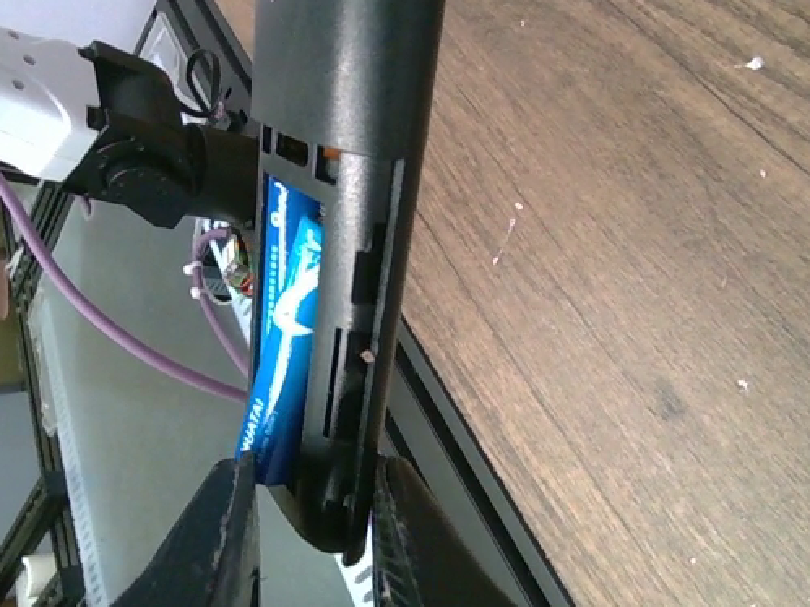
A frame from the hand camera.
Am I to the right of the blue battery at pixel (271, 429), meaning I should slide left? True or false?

True

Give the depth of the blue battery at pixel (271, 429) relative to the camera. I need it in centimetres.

9.4 centimeters

